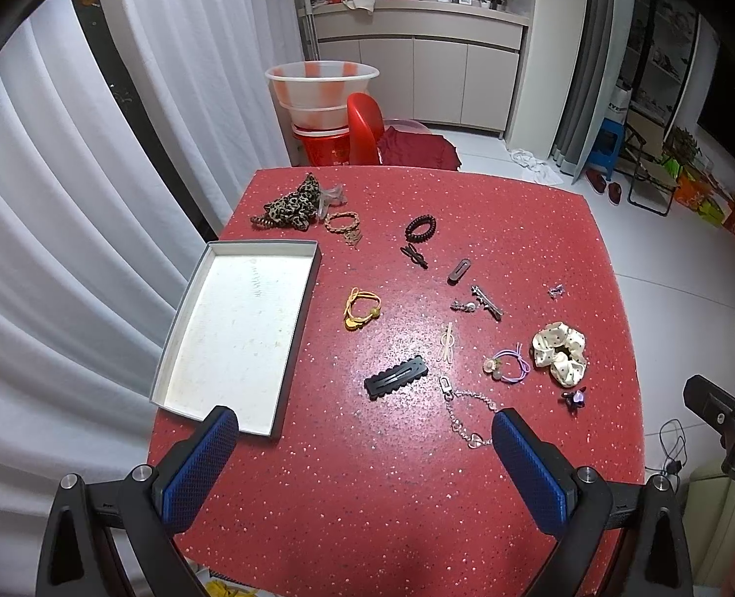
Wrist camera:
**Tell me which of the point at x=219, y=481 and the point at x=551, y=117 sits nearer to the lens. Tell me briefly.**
The point at x=219, y=481, I think.

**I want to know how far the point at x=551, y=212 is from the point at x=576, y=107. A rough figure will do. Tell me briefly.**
Straight line: 128 cm.

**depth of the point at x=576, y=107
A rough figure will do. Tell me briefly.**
Maybe 109 cm.

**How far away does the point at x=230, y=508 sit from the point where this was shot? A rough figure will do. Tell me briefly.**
Roughly 29 cm.

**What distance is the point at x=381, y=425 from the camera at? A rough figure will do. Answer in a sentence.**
It's about 34 cm away.

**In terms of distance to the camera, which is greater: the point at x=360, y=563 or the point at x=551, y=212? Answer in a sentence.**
That would be the point at x=551, y=212.

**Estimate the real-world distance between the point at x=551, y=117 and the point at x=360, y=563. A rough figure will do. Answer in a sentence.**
That's roughly 196 cm.

